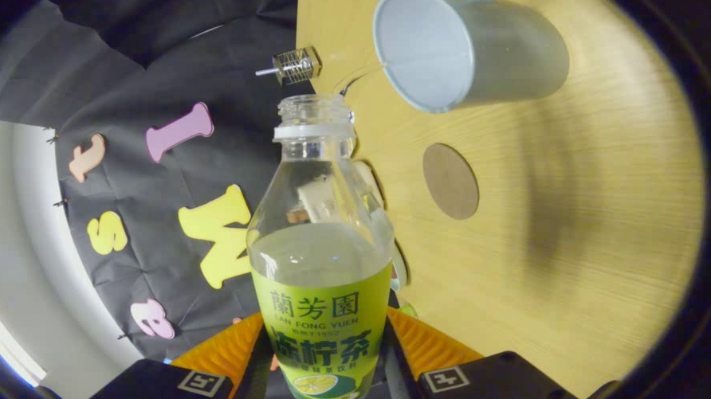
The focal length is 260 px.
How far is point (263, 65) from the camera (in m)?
0.766
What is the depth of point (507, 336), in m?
0.241
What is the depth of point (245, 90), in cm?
77.9
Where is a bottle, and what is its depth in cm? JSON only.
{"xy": [318, 234], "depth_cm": 8.5}
